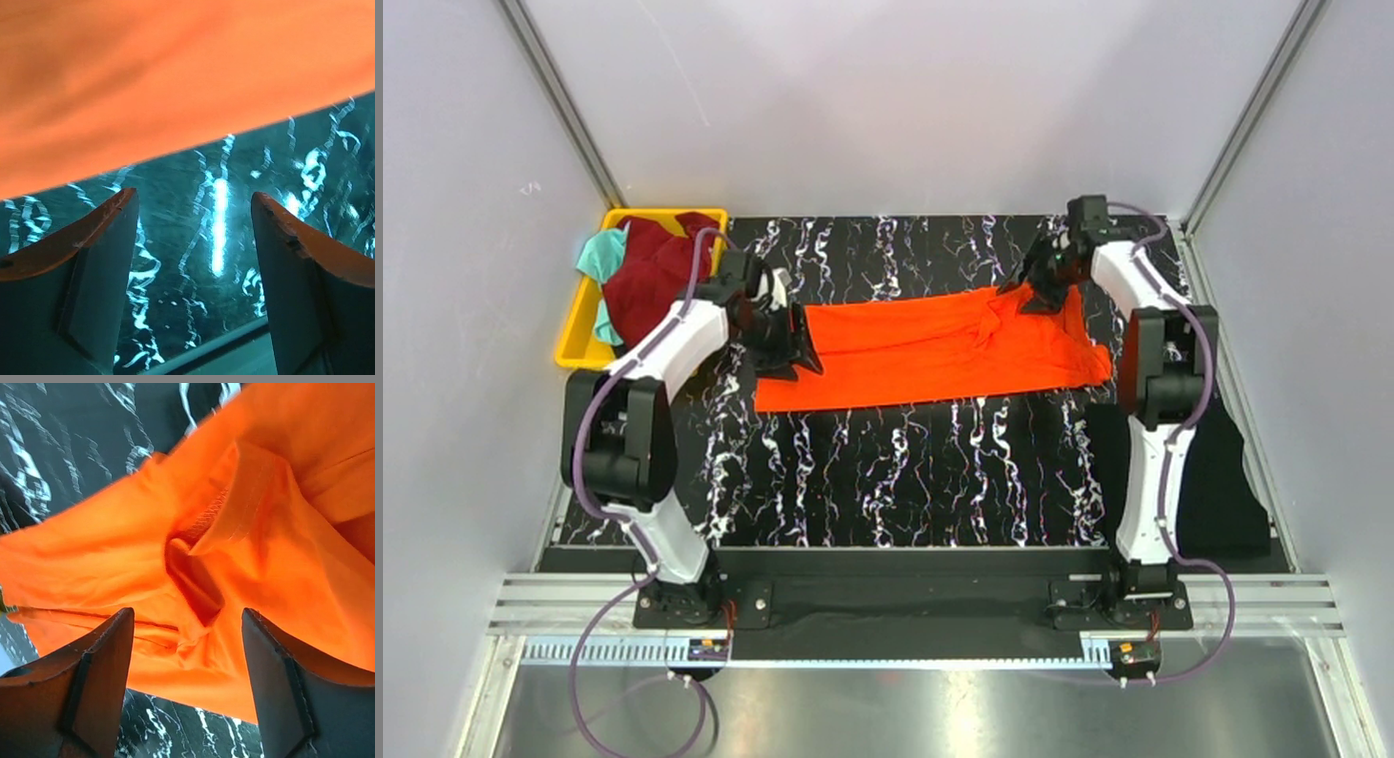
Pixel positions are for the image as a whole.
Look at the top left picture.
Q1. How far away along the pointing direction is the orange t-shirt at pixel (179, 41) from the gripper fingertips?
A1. Roughly 3.3 in

